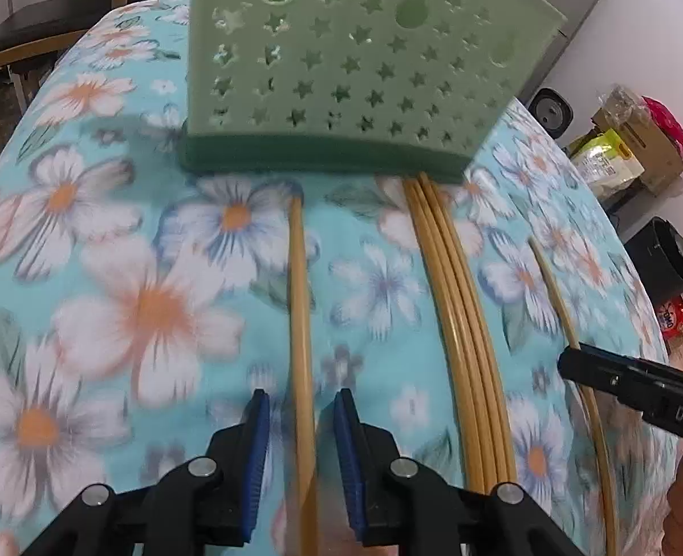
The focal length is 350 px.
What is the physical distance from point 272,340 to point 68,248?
0.088 metres

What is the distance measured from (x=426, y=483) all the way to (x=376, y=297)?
0.089 meters

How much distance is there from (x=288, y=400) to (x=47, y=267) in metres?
0.104

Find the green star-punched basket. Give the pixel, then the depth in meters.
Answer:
(354,48), 0.132 meters

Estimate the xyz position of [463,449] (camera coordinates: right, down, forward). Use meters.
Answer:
(0.052, 0.067, 0.125)

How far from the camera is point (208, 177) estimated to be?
0.506 ft

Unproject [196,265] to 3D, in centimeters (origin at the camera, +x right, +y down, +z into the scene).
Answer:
(-5.5, -0.6, 12.7)

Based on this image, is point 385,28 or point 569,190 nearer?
point 385,28

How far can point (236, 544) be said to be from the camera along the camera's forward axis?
0.058 meters

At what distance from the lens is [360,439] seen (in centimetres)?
8.8

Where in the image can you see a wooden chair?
(12, 20)

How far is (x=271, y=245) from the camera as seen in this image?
0.146 m

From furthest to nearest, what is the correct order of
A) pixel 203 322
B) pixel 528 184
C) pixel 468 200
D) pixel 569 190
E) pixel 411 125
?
pixel 569 190 > pixel 528 184 > pixel 468 200 > pixel 411 125 > pixel 203 322

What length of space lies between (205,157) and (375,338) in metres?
0.117

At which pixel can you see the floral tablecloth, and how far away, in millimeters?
[97, 305], 100 millimeters

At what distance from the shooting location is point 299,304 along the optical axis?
0.441 feet

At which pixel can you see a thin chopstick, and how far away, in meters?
(576,345), 0.183 meters

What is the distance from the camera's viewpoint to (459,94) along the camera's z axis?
0.550 ft

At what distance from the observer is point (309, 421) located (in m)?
0.112

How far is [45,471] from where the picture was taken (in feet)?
0.217

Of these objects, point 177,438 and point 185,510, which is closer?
point 185,510

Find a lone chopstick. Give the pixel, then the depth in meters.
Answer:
[301, 305], 0.134 meters
